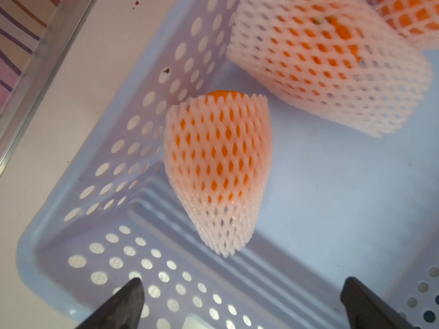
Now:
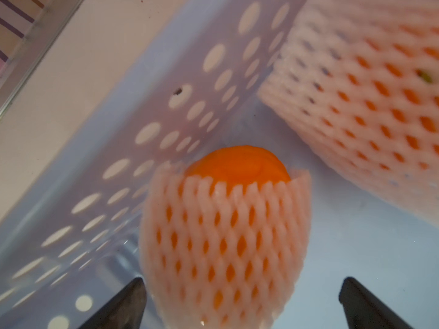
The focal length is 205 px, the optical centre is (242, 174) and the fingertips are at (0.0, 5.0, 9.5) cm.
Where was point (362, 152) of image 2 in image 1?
[293, 75]
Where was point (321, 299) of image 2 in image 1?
[293, 199]
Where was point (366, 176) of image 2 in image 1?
[300, 92]
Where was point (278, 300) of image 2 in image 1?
[256, 170]
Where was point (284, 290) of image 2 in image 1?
[255, 163]
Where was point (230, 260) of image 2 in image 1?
[223, 142]
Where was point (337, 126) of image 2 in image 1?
[275, 61]
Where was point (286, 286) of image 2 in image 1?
[260, 161]
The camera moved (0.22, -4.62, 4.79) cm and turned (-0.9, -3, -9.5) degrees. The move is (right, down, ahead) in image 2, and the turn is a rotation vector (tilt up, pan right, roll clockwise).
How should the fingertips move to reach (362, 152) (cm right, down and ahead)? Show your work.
In image 1: (293, 75)
Lens distortion: small, but non-square pixels can throw off triangulation
Depth by eye ≈ 8.0 cm
Right of the camera = (x - centre x) × depth / focal length = (362 - 242) × 8.0 / 205 = 4.7 cm
Down from the camera = (y - centre y) × depth / focal length = (152 - 174) × 8.0 / 205 = -0.9 cm
From the fingertips = (right, down, depth) - fingertips = (4.7, -0.9, 8.0) - (0.0, 5.0, 9.5) = (4.7, -5.9, -1.5) cm
Between the fingers? no
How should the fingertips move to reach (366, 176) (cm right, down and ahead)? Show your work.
In image 1: (300, 92)
Lens distortion: small, but non-square pixels can throw off triangulation
Depth by eye ≈ 8.7 cm
Right of the camera = (x - centre x) × depth / focal length = (366 - 242) × 8.7 / 205 = 5.3 cm
Down from the camera = (y - centre y) × depth / focal length = (176 - 174) × 8.7 / 205 = 0.1 cm
From the fingertips = (right, down, depth) - fingertips = (5.3, 0.1, 8.7) - (0.0, 5.0, 9.5) = (5.3, -4.9, -0.8) cm
Between the fingers? no
